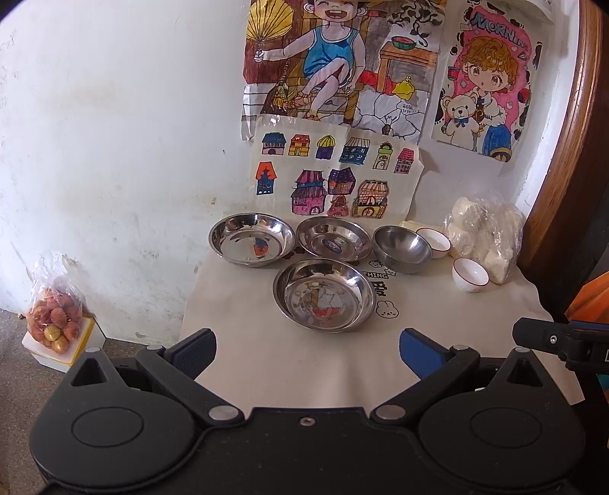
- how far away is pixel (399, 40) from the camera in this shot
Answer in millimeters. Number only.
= 407
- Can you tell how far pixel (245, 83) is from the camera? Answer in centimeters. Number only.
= 46.3
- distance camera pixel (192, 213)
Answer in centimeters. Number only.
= 64.3
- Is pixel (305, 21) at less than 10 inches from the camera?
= Nope.
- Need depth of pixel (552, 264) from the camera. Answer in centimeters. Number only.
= 57.8
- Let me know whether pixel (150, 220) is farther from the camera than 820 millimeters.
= Nope.
